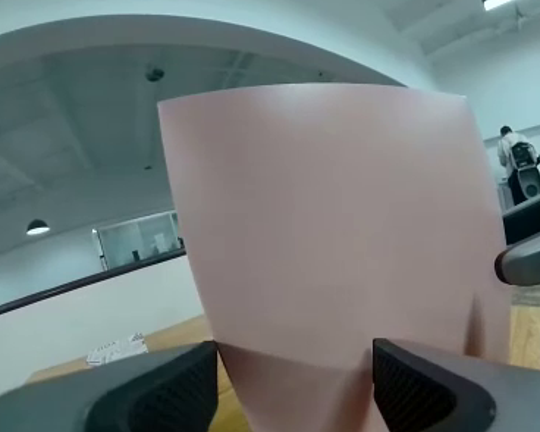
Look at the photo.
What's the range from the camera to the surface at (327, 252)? 9.2 cm.
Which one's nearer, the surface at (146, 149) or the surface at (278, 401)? The surface at (278, 401).
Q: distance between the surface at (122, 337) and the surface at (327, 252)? 81.9 cm.
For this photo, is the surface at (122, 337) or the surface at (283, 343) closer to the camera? The surface at (283, 343).
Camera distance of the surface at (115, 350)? 47.5 cm.
